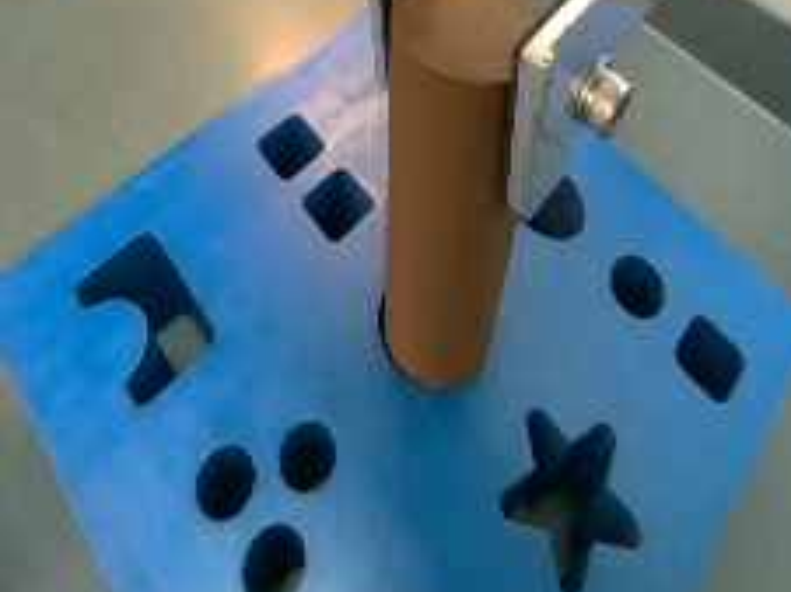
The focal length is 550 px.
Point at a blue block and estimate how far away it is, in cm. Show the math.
Position in the image: (201, 366)
Edge pixels: (49, 238), (700, 572)
Apparent span = sqrt((700 - 49)^2 + (572 - 238)^2) = 732 px
Real span ≈ 25.0 cm
Depth = focal length * real span / apparent span = 550 * 25.0 / 732 = 18.8 cm
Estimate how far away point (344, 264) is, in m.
0.214
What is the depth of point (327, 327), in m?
0.201
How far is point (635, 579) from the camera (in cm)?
17.0
